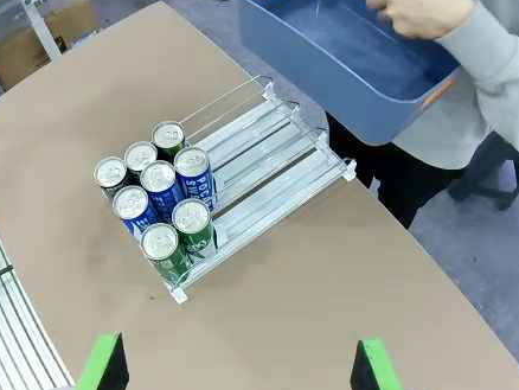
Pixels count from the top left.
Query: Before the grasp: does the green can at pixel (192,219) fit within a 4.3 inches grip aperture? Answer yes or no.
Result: yes
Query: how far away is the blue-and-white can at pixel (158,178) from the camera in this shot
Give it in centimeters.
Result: 59.7 centimeters
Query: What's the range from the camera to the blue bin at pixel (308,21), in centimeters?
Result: 61.1 centimeters
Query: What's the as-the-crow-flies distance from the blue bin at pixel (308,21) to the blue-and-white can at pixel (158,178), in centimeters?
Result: 33.9 centimeters
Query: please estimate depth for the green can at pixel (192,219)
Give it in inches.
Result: 22.5 inches
